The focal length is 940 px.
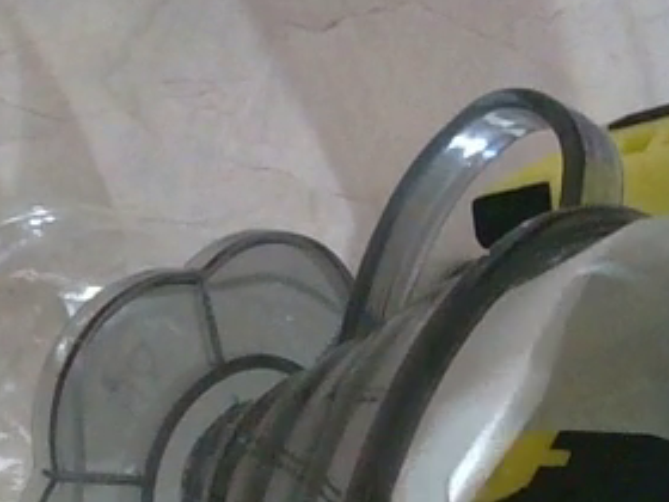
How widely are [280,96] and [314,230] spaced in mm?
47

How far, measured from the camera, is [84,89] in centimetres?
26.1

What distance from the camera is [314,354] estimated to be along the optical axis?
0.615 feet

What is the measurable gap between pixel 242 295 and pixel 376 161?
17.7 cm

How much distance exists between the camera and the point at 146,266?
10.94 inches

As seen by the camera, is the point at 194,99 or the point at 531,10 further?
the point at 531,10

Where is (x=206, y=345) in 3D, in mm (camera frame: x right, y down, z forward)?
(-23, 17, 170)

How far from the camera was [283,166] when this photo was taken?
0.314 meters

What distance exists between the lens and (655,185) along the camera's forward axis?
19.8 cm

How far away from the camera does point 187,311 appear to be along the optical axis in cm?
16.7

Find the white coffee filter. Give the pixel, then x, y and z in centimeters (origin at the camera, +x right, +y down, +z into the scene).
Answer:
(615, 321), at (3.7, 0.9, 12.8)

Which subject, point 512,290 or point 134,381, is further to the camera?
point 134,381

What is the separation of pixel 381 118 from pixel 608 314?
22.8 centimetres

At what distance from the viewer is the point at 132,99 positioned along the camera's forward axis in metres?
0.273

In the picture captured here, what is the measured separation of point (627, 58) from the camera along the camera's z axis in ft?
1.521

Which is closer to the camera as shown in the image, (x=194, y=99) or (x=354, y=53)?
(x=194, y=99)

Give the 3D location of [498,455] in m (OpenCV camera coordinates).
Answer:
(0.017, 0.021, 0.102)

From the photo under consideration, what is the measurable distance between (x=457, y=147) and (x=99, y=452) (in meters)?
0.078
